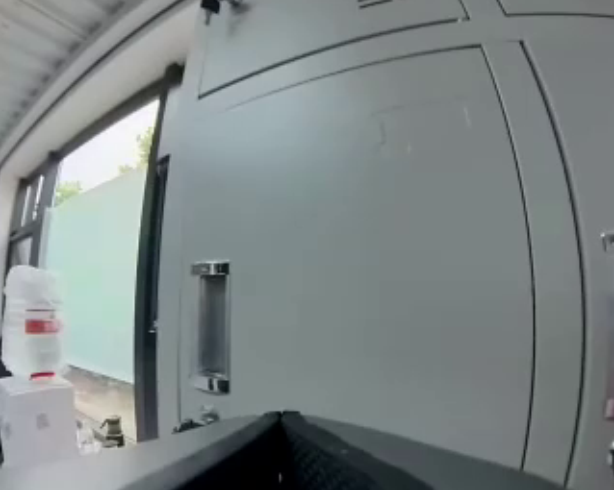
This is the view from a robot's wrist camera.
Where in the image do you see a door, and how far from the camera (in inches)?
(347,256), 7.2 in
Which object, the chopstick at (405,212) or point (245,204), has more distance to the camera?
No chopstick in view, so I can't say.
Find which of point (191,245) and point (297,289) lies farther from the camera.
Point (191,245)
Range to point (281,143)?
8.7 in
